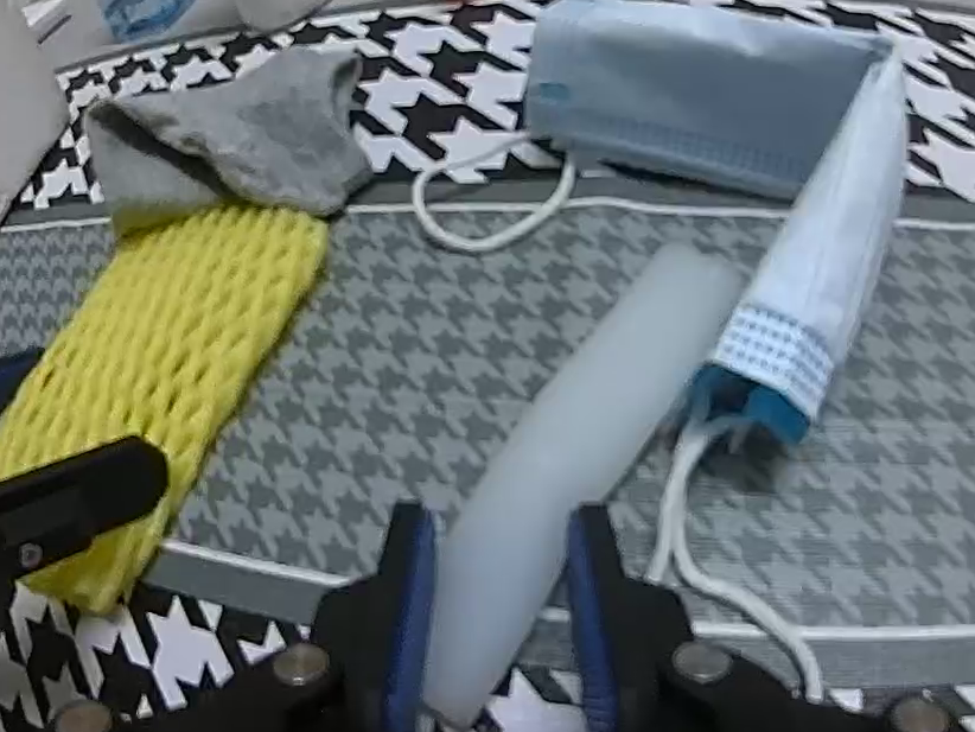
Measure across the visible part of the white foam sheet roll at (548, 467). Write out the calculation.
Real size ≈ 2.0 cm
Edges: (506, 440), (599, 500)
Size in pixels = sqrt((599 - 506)^2 + (500 - 440)^2) = 111 px
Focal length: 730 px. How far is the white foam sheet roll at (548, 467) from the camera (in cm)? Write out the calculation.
Depth = focal length * real size / size in pixels = 730 * 2.0 / 111 = 13.2 cm
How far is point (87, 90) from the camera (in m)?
0.302
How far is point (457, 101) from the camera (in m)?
0.224
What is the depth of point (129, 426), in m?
0.150
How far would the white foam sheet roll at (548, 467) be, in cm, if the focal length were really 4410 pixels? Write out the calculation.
Depth = focal length * real size / size in pixels = 4410 * 2.0 / 111 = 79.5 cm
